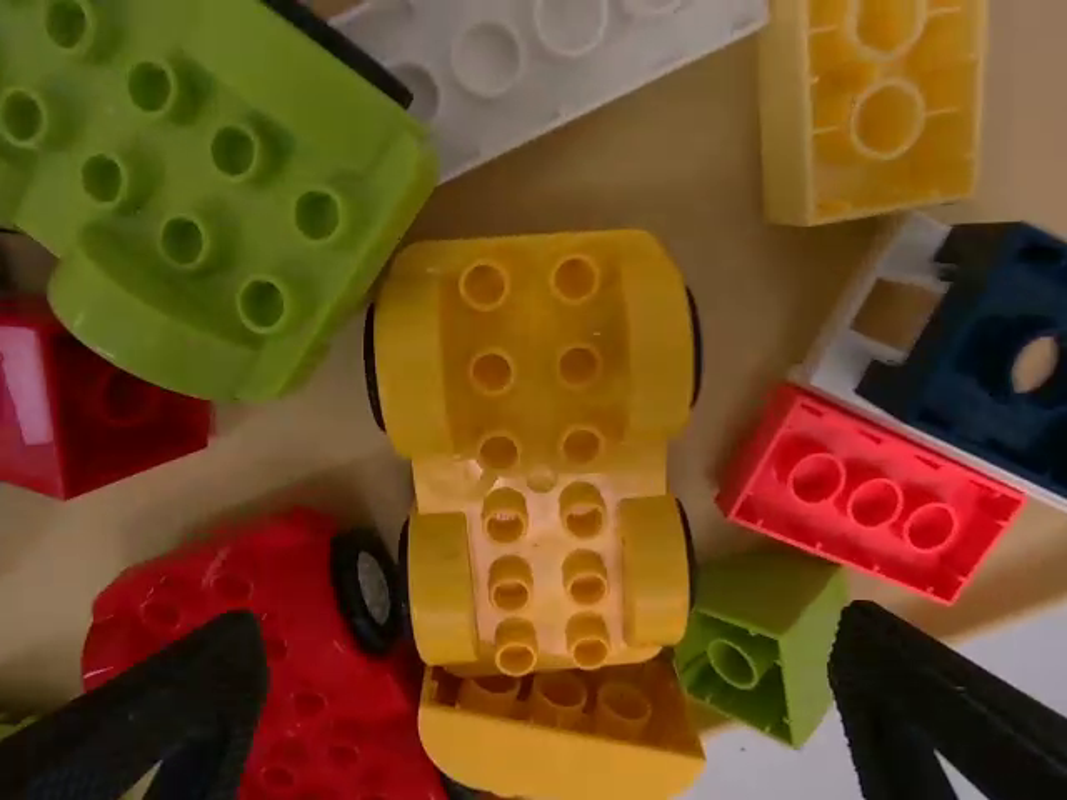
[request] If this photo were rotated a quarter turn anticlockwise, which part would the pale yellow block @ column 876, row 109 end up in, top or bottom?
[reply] top
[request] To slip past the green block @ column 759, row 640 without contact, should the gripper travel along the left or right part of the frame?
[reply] left
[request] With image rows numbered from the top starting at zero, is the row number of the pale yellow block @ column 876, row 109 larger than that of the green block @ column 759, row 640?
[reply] no
